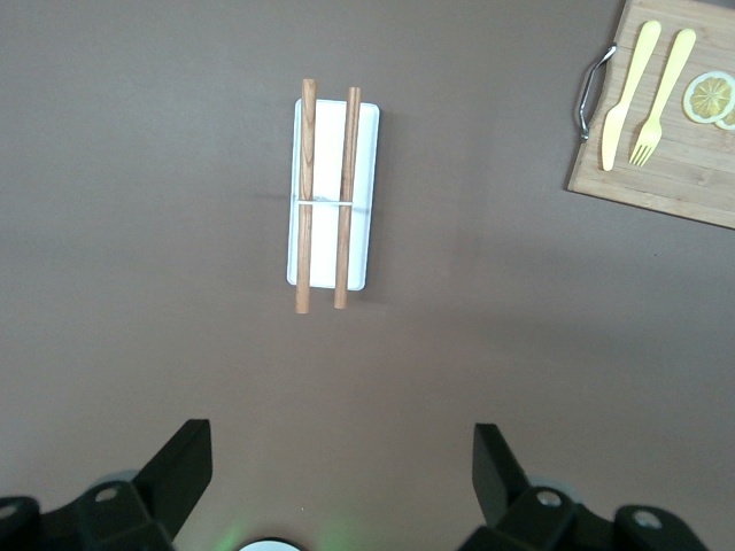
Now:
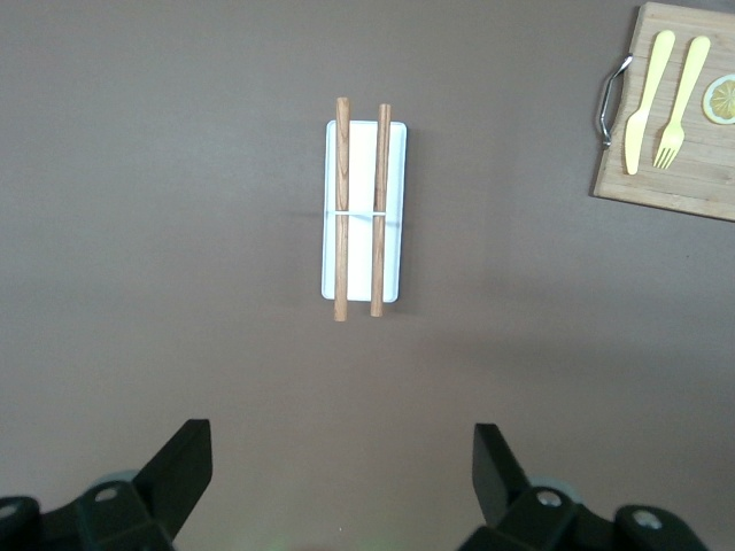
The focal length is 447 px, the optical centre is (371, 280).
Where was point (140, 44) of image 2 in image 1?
[91, 0]
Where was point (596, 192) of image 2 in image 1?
[570, 186]
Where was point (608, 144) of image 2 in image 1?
[585, 137]
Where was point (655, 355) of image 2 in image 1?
[616, 350]
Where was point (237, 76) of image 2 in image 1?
[199, 44]
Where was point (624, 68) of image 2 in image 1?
[607, 58]
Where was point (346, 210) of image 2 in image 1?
[310, 200]
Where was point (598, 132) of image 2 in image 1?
[577, 125]
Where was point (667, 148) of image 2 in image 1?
[644, 145]
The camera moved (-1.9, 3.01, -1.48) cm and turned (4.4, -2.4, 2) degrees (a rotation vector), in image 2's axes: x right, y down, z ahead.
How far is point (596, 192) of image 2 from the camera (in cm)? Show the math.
Match in image 1: (570, 186)
Lens distortion: small
With the camera's turn undone = (570, 186) rotated by (-4.4, 2.4, -2) degrees = (587, 213)
Parallax in y = 213 − 192 = 21 px
Pixels from centre = 213 − 280 = -67 px
Depth = (focal length × move down − pixels from centre × move ahead) / parallax = (447 × 3.01 − (-67) × (-1.48)) / 21 = (1345.47 − 99.16) / 21 = 1246.31 / 21 = 59.3 cm
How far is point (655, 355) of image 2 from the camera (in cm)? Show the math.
Match in image 1: (616, 350)
Lens distortion: small
With the camera's turn undone = (616, 350) rotated by (-4.4, 2.4, -2) degrees = (648, 379)
Parallax in y = 379 − 355 = 24 px
Pixels from centre = 379 − 280 = 99 px
Depth = (focal length × move down − pixels from centre × move ahead) / parallax = (447 × 3.01 − 99 × (-1.48)) / 24 = (1345.47 − (-146.52)) / 24 = 1491.99 / 24 = 62.2 cm
